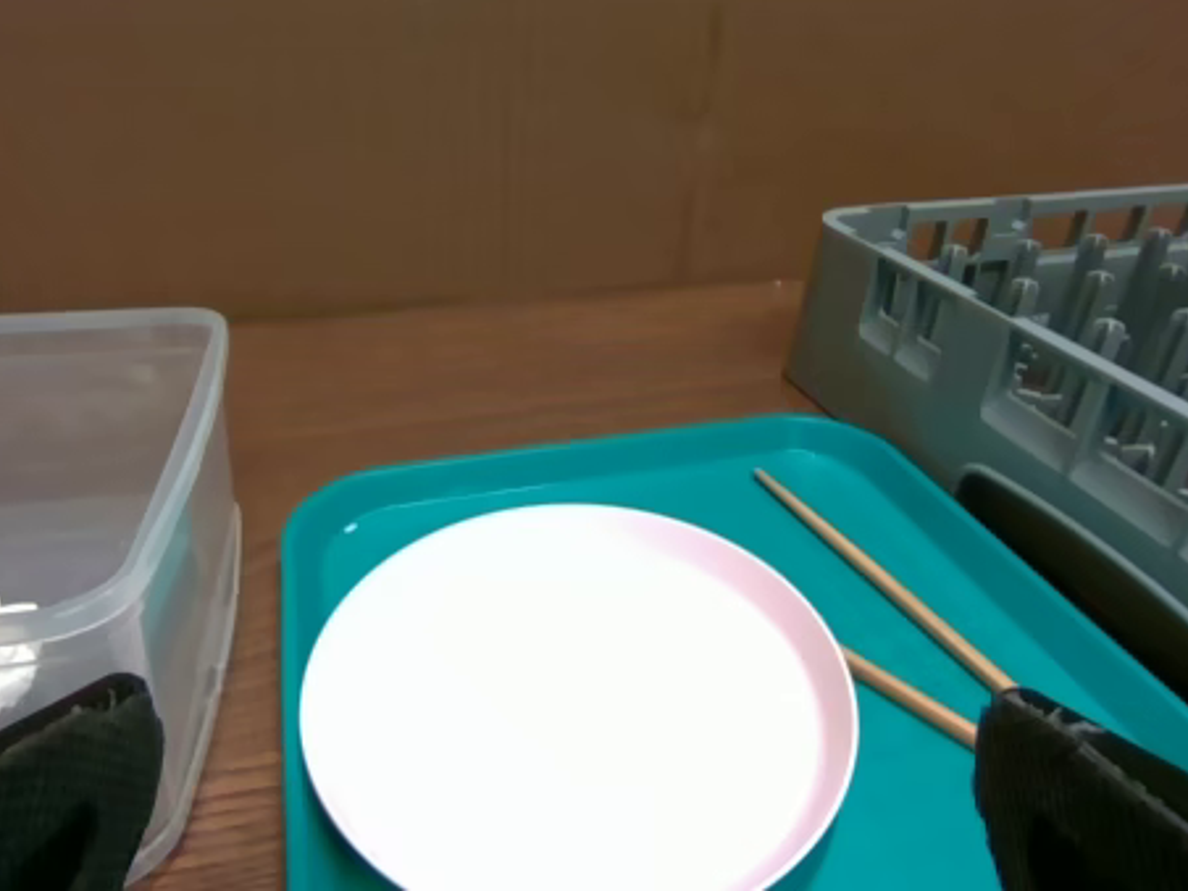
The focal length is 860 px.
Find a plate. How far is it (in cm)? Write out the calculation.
Location: (579, 697)
Opposite edges: (300, 700), (852, 694)
Span in pixels = √((852 − 300)² + (700 − 694)²) = 552 px
Actual span ≈ 18.5 cm
Depth = focal length × actual span / span in pixels = 860 × 18.5 / 552 = 28.8 cm
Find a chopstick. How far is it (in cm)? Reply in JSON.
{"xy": [923, 616], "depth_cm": 34.7}
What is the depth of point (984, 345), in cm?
39.7
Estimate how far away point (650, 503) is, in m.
0.417
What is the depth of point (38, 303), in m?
0.550
